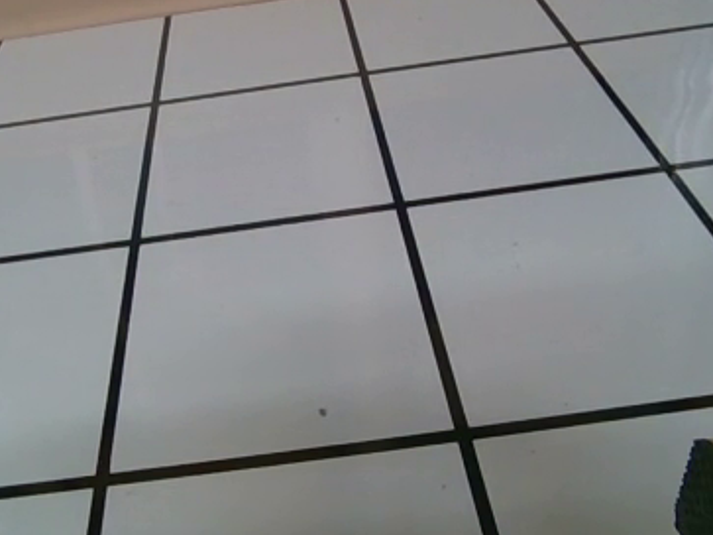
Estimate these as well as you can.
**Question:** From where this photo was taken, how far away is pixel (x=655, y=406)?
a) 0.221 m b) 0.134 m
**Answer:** a

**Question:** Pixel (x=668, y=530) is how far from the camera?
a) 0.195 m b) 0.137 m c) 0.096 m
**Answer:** a

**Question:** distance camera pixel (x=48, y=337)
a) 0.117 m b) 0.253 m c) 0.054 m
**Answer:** b

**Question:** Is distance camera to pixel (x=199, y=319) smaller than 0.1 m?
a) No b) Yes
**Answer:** a

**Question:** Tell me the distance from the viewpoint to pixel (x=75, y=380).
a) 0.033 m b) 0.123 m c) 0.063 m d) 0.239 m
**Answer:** d

